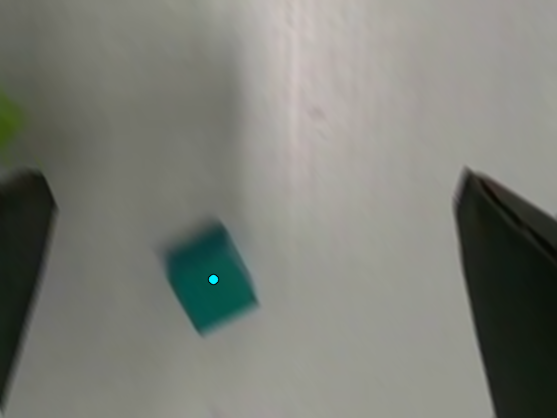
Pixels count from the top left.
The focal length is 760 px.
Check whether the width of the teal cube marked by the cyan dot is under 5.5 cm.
Yes

